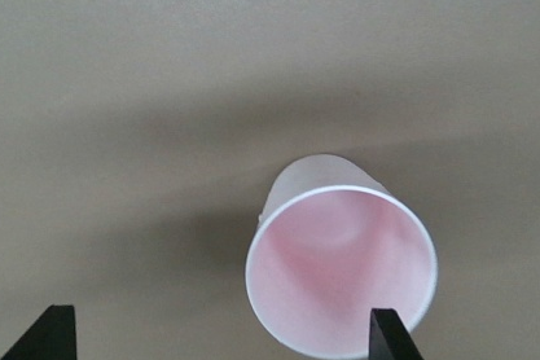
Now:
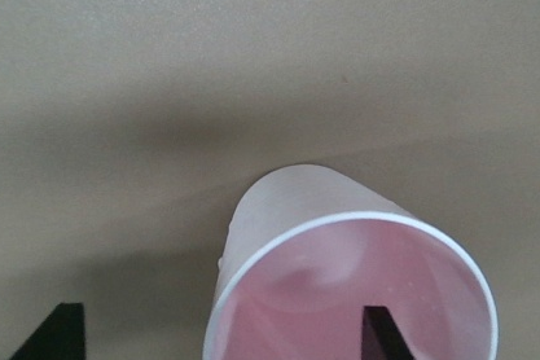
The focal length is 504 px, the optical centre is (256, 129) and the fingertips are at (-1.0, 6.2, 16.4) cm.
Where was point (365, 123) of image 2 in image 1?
[376, 123]
